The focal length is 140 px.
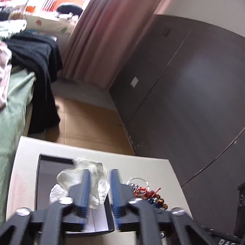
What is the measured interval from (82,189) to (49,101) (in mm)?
693

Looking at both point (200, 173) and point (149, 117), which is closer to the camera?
point (200, 173)

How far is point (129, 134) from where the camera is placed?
121.6 cm

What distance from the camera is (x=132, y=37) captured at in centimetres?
131.0

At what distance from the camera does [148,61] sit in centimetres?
120.9

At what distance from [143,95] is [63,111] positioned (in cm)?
66.3

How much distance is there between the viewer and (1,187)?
14.6 cm

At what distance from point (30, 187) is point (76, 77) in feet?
4.737

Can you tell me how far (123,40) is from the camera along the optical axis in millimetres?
1311

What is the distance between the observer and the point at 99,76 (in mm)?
1531

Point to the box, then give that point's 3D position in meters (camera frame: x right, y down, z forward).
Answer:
[52, 161], at (-0.102, 0.057, 0.185)

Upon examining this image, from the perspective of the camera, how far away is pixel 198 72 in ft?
2.532

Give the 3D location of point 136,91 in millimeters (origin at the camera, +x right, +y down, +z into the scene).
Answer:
(132, -285, 1277)

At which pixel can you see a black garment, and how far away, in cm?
[38,64], 47.0 cm

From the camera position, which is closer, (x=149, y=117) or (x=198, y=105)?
(x=198, y=105)

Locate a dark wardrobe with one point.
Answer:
(202,92)

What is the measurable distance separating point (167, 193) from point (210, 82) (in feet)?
2.225

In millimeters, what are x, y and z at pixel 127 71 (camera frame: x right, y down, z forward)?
(64, -551, 1477)

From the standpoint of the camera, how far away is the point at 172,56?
0.972 meters

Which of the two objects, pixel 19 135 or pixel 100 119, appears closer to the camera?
pixel 19 135
